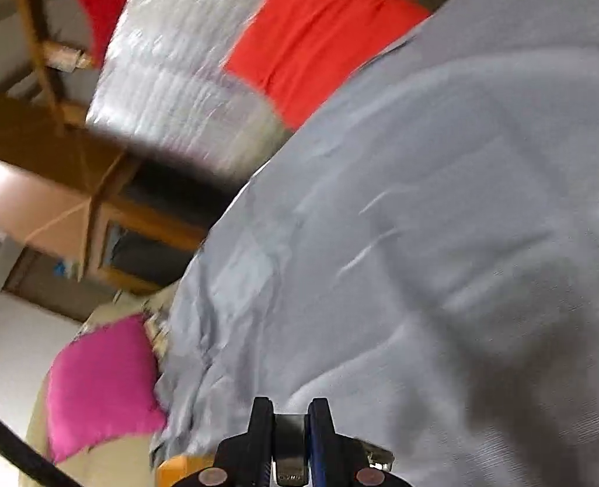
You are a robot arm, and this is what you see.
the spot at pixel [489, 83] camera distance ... 11.4 inches
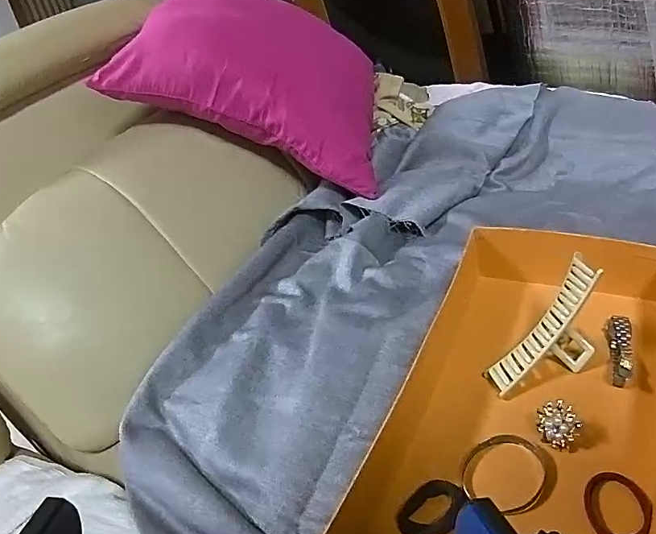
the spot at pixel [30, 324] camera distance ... 18.3 inches
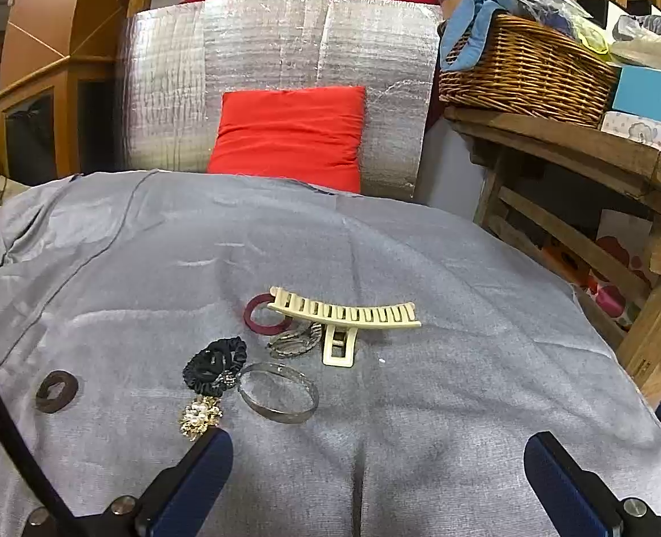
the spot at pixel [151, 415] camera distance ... 9.0 inches
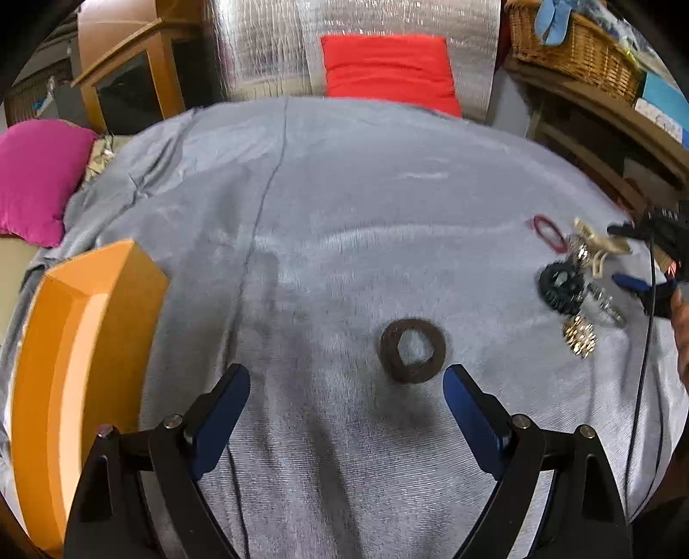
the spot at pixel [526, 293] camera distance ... 7.5 inches
